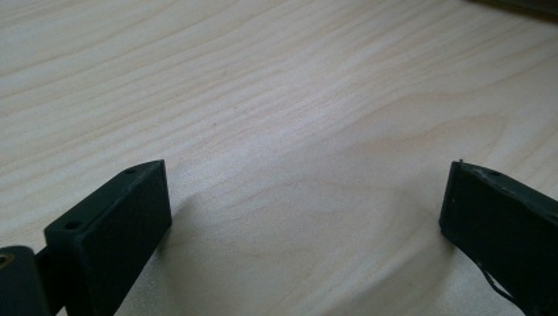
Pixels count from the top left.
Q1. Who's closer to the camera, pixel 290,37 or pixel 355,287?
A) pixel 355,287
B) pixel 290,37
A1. A

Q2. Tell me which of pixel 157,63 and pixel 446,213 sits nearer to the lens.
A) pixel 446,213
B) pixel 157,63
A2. A

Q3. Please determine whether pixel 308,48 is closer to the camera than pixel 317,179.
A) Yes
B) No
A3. B

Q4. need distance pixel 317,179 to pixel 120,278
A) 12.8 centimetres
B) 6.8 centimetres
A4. B

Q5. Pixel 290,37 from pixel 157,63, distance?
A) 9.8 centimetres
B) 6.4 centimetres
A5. B

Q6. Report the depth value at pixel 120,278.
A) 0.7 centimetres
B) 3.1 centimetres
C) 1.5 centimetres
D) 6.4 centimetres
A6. D

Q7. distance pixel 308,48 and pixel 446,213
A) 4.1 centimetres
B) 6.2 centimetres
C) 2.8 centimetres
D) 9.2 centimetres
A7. D

